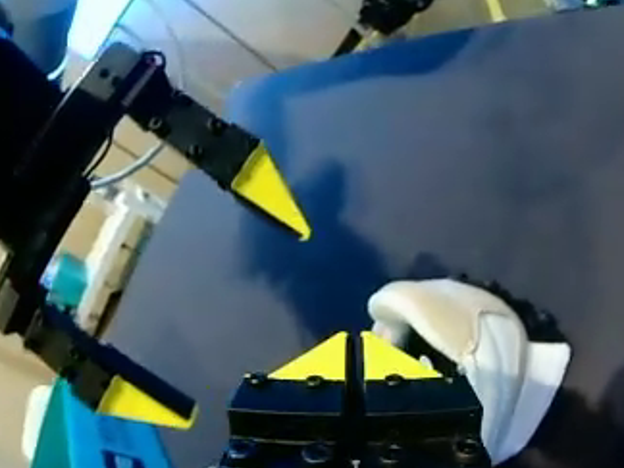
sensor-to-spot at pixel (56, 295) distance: 1527 mm.
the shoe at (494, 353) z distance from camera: 160 mm.
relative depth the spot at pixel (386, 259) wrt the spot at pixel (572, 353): 151 mm.
